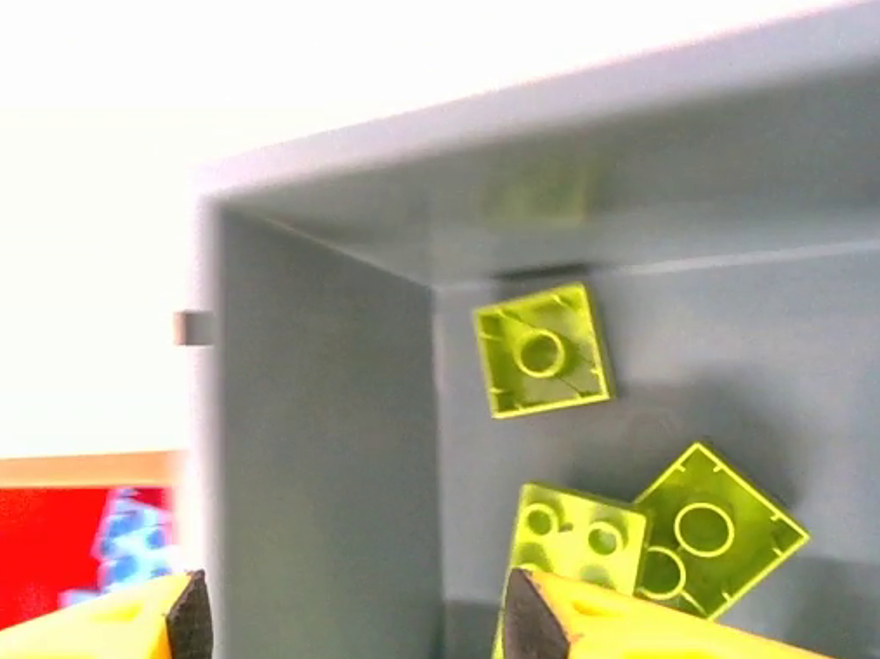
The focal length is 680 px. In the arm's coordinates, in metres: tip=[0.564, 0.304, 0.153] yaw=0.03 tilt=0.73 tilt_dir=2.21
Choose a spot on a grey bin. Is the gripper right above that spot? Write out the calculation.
Grey bin: pixel (721, 181)
Where the gripper would land: (525, 525)
Offset right in the picture ≈ 0.050 m
Offset up in the picture ≈ 0.070 m
Picture right, in the arm's axes = (cos(yaw), sin(yaw)) = (cos(0.03), sin(0.03)) = (1.000, 0.030)
Picture up, in the arm's axes = (-sin(yaw), cos(yaw)) = (-0.030, 1.000)
Move = offset right * picture right + offset up * picture up = 0.050 * (1.000, 0.030) + 0.070 * (-0.030, 1.000) = (0.048, 0.072) m
New position = tip + move = (0.564, 0.304) + (0.048, 0.072) = (0.612, 0.376) m
Length of the move = sqrt(0.048^2 + 0.072^2) = 0.087 m
Lined up (within 0.02 m)? 0.087 >= 0.02, so no
